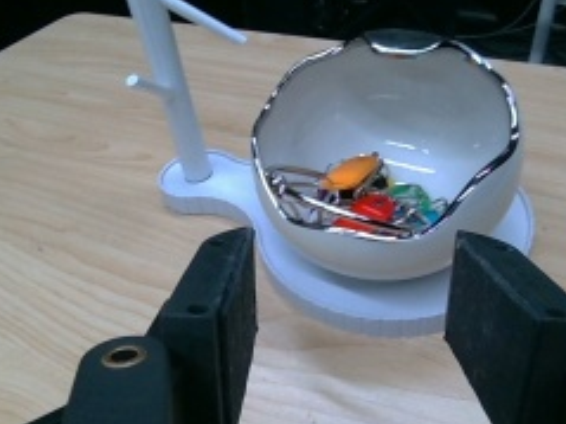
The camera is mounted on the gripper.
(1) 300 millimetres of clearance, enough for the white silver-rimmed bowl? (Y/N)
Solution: Y
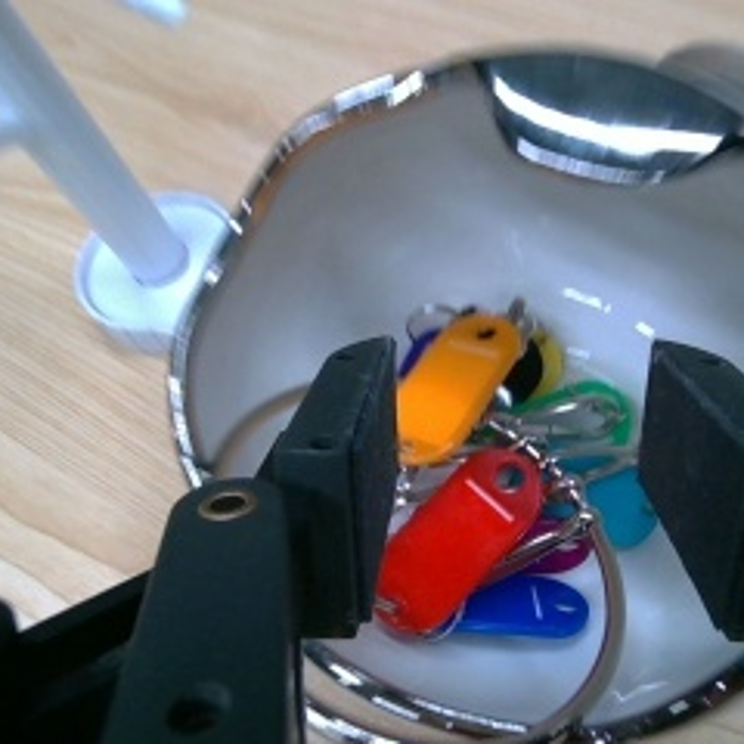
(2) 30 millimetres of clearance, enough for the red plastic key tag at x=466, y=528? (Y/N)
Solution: Y
